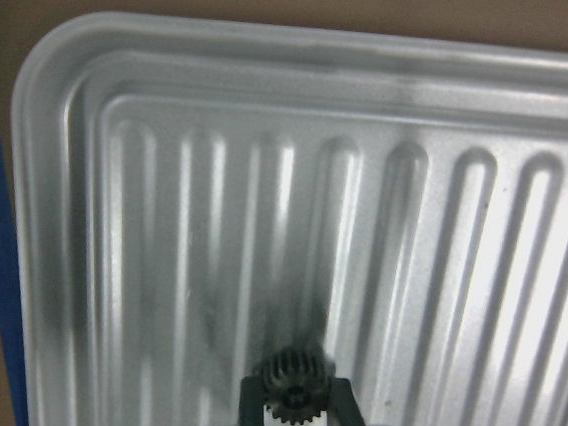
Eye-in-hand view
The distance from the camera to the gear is 6 inches.
